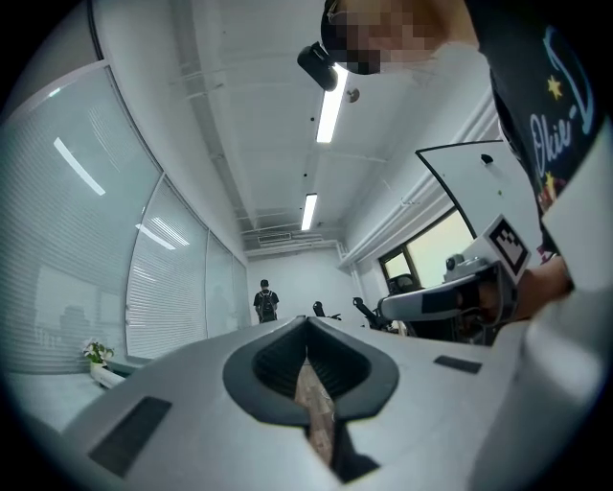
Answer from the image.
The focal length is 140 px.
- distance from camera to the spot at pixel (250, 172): 239.8 cm
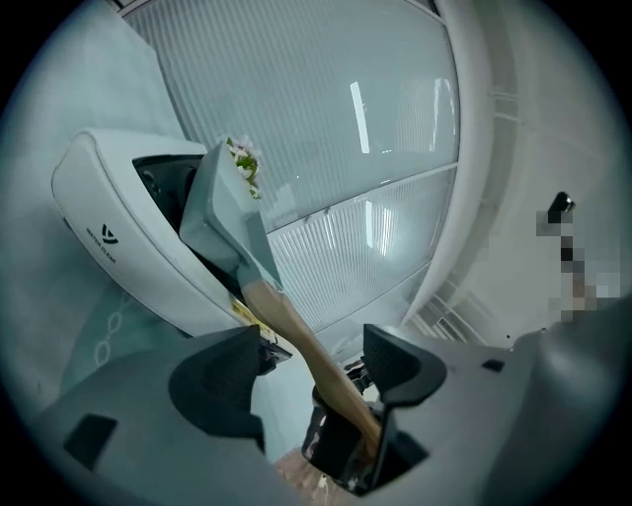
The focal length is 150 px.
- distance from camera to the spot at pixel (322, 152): 49.7 cm
